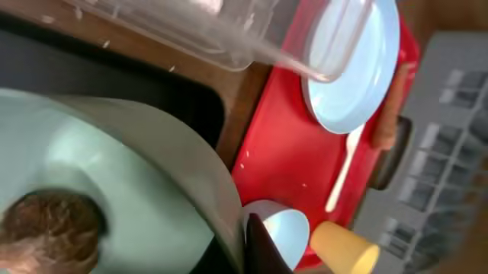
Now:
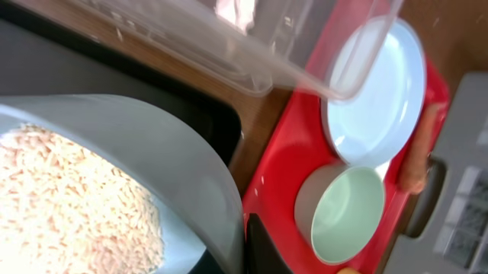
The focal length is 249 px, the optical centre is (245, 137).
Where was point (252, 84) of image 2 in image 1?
[231, 60]
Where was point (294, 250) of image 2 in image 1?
hidden
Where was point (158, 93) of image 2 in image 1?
[133, 78]
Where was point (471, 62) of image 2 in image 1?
[440, 20]
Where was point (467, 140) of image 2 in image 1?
[431, 98]
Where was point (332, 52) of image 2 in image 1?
[312, 19]
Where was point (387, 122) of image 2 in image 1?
[363, 86]
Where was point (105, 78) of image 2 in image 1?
[70, 67]
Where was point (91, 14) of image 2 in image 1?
out of view
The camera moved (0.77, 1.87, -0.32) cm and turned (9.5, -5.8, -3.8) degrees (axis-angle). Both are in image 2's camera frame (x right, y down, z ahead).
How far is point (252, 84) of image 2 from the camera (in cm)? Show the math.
Same point in image 1: (231, 60)
Lens distortion: small
Without the rotation = (231, 60) rotated by (-9.5, 5.8, 3.8) degrees = (260, 103)
Parallax in y = 103 - 84 = 19 px
Pixels from centre = 103 - 137 = -34 px
Depth = (focal length * move down - pixels from centre * move ahead) / parallax = (249 * 1.87 - (-34) * (-0.32)) / 19 = (465.63 - 10.88) / 19 = 454.75 / 19 = 23.9 cm
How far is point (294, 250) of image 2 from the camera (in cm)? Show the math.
Same point in image 1: hidden, so can't triangulate
Estimated depth ≈ 31.6 cm
